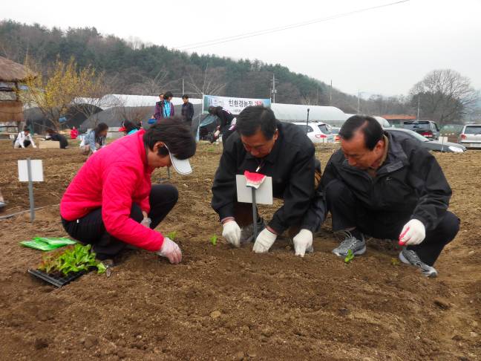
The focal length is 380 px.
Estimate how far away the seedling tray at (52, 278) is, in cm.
236.5
